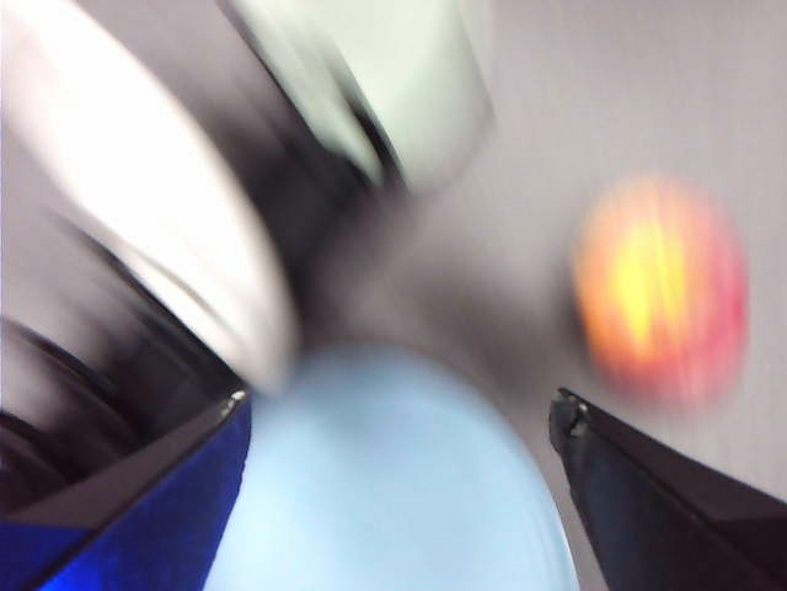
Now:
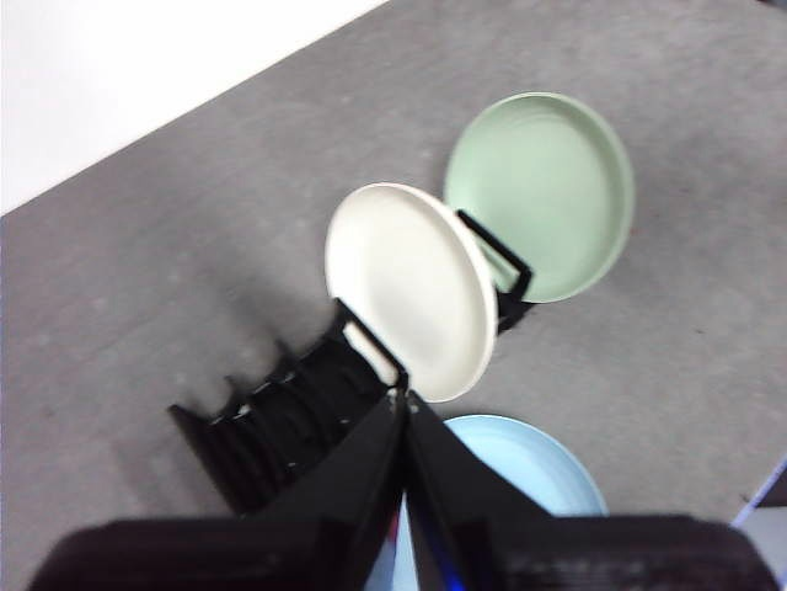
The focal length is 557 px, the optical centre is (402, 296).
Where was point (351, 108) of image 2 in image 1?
out of view
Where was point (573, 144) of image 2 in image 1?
out of view
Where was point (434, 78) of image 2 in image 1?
out of view
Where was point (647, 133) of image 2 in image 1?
out of view
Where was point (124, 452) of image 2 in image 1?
out of view
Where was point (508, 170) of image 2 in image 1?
out of view
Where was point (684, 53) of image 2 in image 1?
out of view
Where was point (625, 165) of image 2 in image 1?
out of view
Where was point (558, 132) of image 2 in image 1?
out of view
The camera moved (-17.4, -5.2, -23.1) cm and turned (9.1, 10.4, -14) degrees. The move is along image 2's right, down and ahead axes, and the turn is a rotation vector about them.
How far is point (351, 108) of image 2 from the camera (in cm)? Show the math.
Match in image 1: out of view, so can't triangulate
Depth ~ 76.1 cm
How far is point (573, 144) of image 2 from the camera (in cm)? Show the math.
Match in image 1: out of view, so can't triangulate
Depth ~ 51.9 cm
